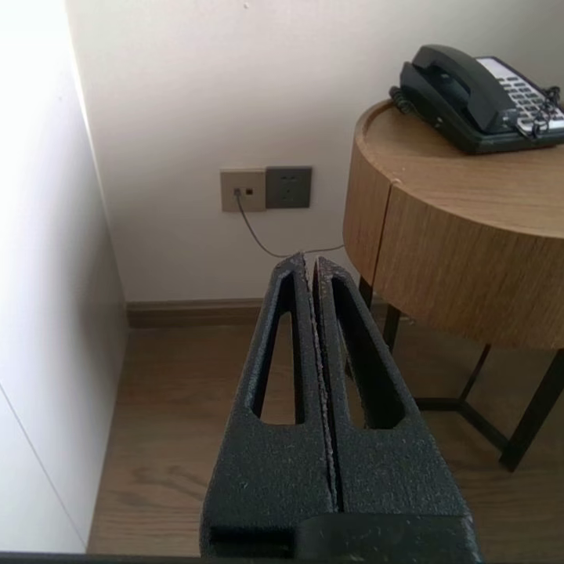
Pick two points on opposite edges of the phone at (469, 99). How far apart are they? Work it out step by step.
True size ≈ 23.5 cm
Edges: (402, 67), (560, 143)
Size in the image = sqrt((560 - 402)^2 + (143 - 67)^2) = 175 px
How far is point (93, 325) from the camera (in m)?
0.90
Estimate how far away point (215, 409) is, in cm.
104.9
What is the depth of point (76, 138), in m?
0.81
